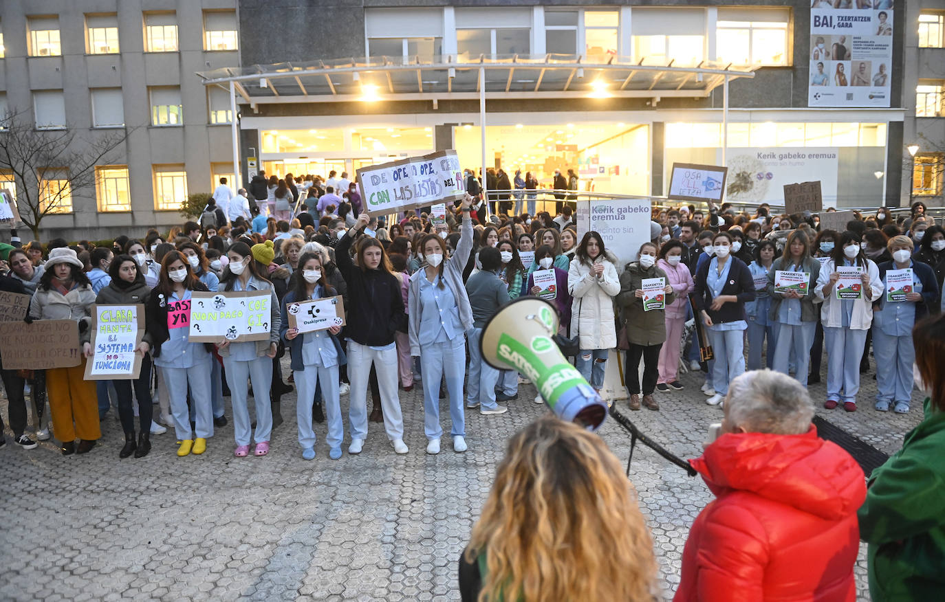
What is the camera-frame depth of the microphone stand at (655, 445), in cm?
262.5
